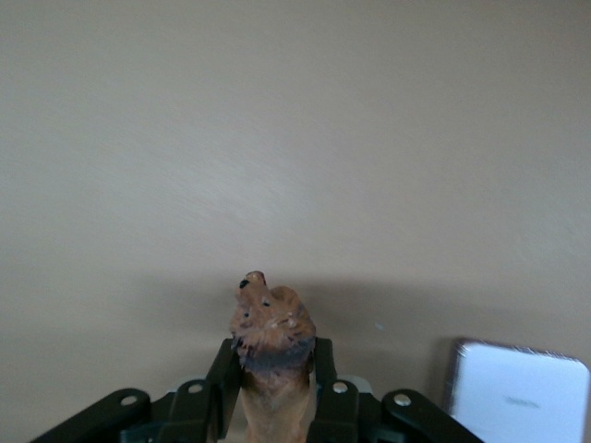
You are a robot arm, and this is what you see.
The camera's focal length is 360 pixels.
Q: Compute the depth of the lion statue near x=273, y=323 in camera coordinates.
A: about 12.8 centimeters
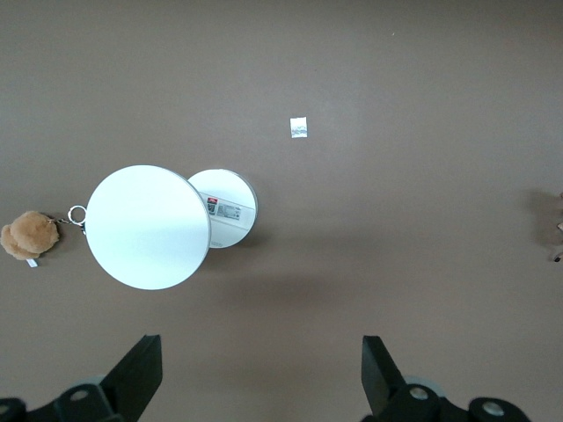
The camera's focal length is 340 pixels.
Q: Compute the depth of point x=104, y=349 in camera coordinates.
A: about 56.3 centimeters
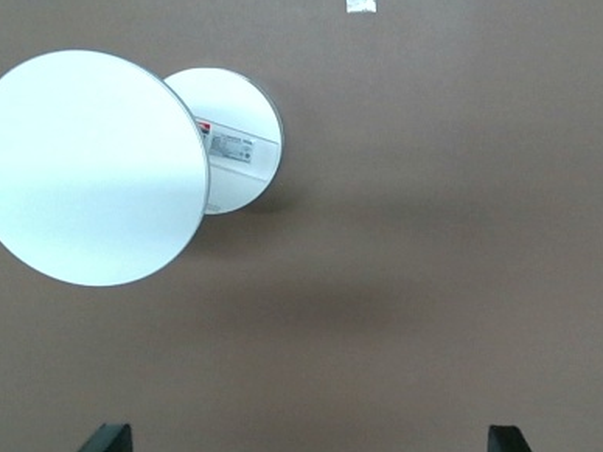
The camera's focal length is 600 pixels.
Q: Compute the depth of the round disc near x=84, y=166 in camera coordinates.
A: about 30.1 centimeters
